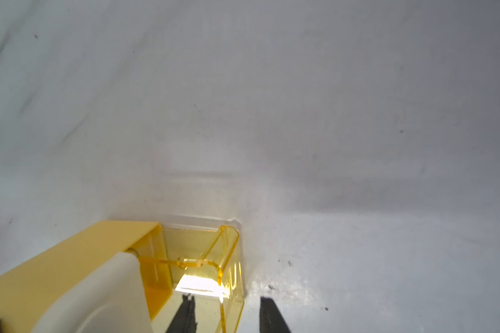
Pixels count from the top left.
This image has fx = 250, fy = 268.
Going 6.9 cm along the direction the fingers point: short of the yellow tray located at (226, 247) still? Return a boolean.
false
